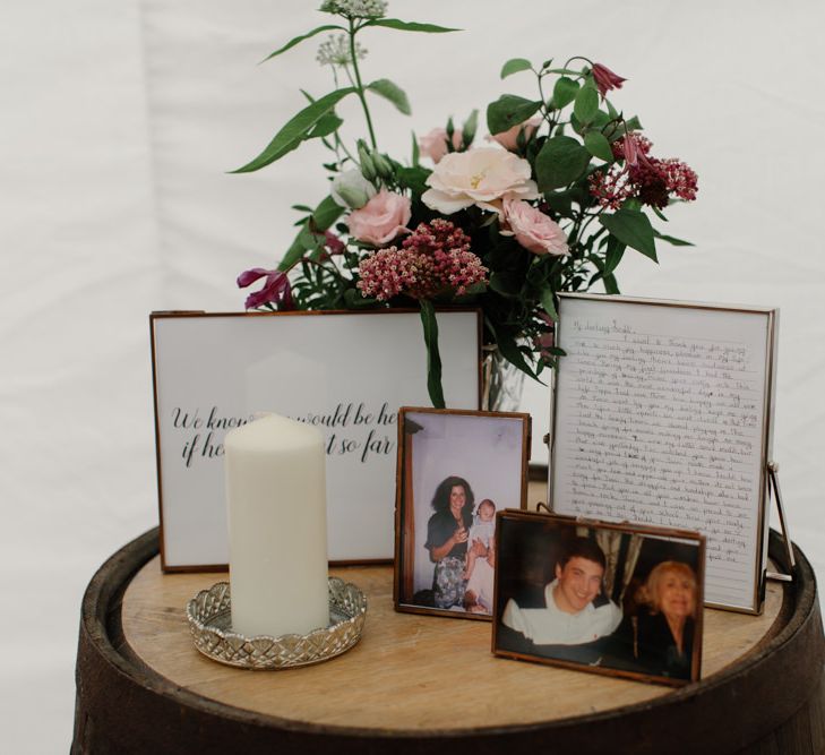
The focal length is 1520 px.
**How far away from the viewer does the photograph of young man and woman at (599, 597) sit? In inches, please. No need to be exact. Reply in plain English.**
The camera is 41 inches from the photograph of young man and woman at (599, 597).

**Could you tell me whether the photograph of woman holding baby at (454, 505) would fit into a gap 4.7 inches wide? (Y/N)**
Y.

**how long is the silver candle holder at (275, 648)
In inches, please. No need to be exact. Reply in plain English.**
Somewhere around 5 inches.

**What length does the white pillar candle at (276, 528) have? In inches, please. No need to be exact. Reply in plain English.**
I'd guess 6 inches.

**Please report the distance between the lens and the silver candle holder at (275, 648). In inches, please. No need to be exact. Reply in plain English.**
That's 42 inches.

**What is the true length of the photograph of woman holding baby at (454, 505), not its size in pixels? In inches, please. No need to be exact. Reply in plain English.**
Roughly 6 inches.

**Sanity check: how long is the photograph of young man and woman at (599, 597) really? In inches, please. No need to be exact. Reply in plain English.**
Looks like 6 inches.

